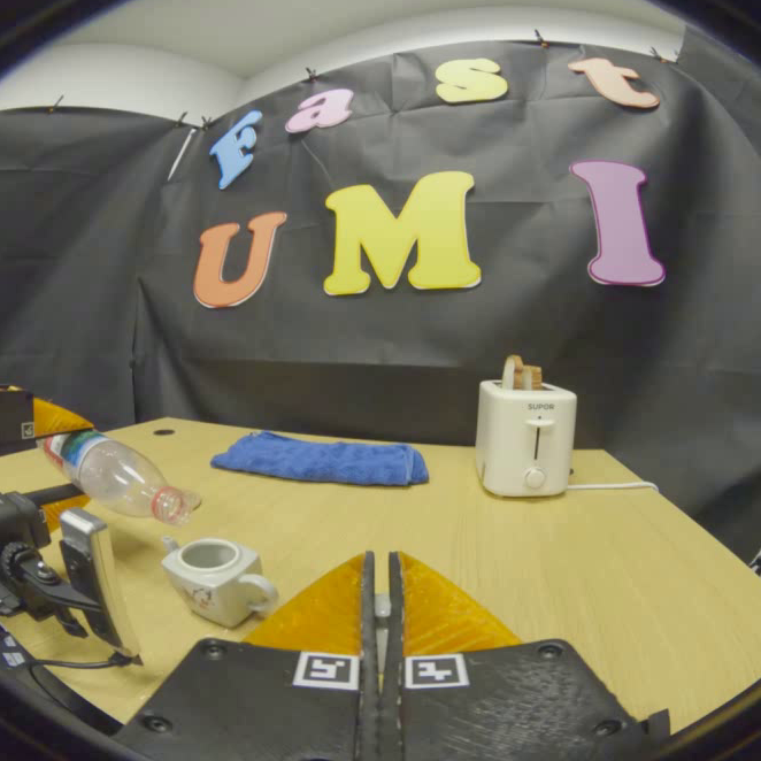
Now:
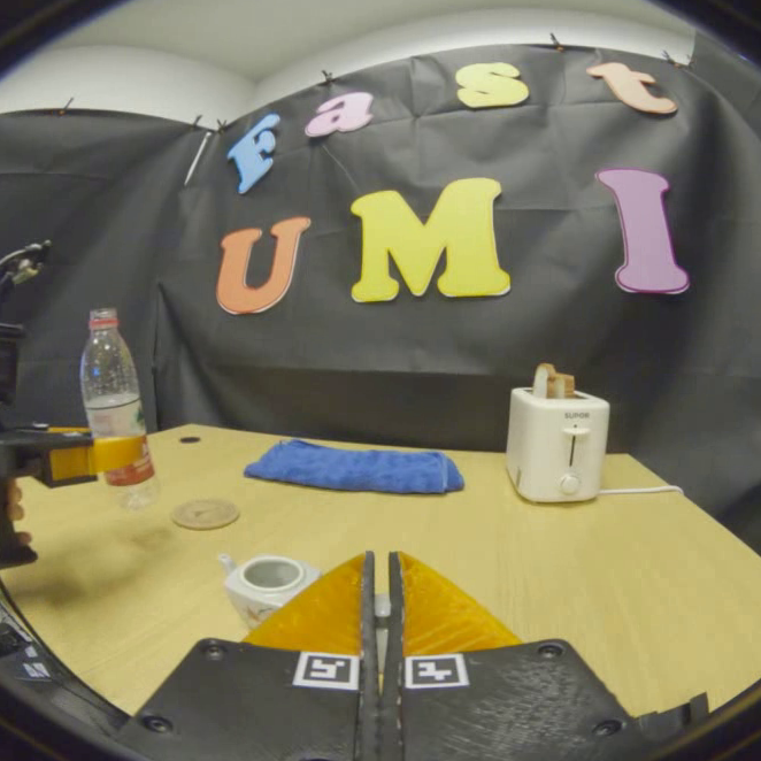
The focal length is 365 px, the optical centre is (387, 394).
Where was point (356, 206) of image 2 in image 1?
[331, 200]
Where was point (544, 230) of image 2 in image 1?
[516, 222]
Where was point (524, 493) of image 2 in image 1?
[489, 487]
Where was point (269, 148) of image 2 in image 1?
[250, 144]
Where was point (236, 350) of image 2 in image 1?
[211, 343]
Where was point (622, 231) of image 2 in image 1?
[596, 223]
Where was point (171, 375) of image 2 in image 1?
[149, 368]
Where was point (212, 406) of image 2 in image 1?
[188, 399]
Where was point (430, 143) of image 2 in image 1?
[406, 137]
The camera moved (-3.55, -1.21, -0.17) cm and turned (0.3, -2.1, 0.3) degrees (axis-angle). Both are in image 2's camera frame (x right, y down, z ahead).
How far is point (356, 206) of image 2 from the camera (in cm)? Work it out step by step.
In image 1: (331, 200)
Lens distortion: too large to triangulate
Depth by eye ≈ 77.2 cm
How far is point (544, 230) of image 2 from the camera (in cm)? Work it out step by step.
In image 1: (516, 222)
Lens distortion: too large to triangulate
Depth by eye ≈ 59.3 cm
